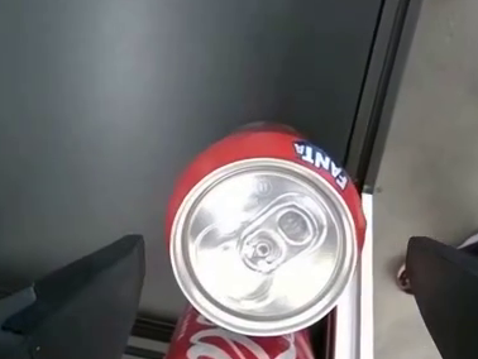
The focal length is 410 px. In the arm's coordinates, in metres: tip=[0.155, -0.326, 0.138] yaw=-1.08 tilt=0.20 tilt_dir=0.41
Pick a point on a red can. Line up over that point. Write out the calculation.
Red can: at (262, 245)
Spot straight below the gripper: (273, 247)
Error right in the picture ≈ -0.003 m
Error up in the picture ≈ 0.001 m
Picture right, in the arm's axes = (cos(yaw), sin(yaw)) = (cos(-1.08), sin(-1.08)) = (0.471, -0.882)
Picture up, in the arm's axes = (-sin(yaw), cos(yaw)) = (0.882, 0.471)
Move = error right × picture right + error up × picture up = -0.003 × (0.471, -0.882) + 0.001 × (0.882, 0.471) = (-0.001, 0.003) m
Target = tip + move = (0.155, -0.326) + (-0.001, 0.003) = (0.154, -0.323) m
Length of the move = √((-0.001)² + 0.003²) = 0.003 m
Already lined up (within 0.02 m)? 0.003 < 0.02, so yes
